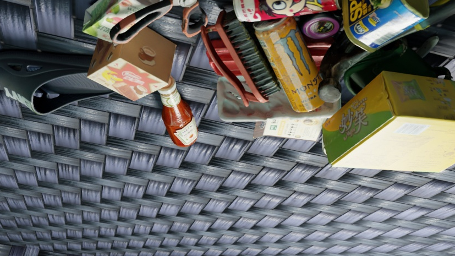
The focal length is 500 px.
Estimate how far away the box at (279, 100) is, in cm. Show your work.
Endpoints: (216, 107), (340, 101)
Physical size ~ 19.6 cm
Size in pixels = sqrt((340 - 216)**2 + (107 - 101)**2) = 124 px
Distance = focal length * physical size / size in pixels = 500 * 19.6 / 124 = 79.0 cm
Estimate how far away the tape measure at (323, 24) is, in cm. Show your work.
Endpoints: (300, 29), (341, 21)
Physical size ~ 5.7 cm
Size in pixels = sqrt((341 - 300)**2 + (29 - 21)**2) = 42 px
Distance = focal length * physical size / size in pixels = 500 * 5.7 / 42 = 67.9 cm
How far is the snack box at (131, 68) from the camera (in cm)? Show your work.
Endpoints: (90, 63), (173, 63)
Physical size ~ 13.0 cm
Size in pixels = 173 - 90 = 83 px
Distance = focal length * physical size / size in pixels = 500 * 13.0 / 83 = 78.3 cm
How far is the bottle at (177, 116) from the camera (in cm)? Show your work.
Endpoints: (169, 78), (195, 142)
Physical size ~ 12.8 cm
Size in pixels = sqrt((195 - 169)**2 + (142 - 78)**2) = 69 px
Distance = focal length * physical size / size in pixels = 500 * 12.8 / 69 = 92.8 cm
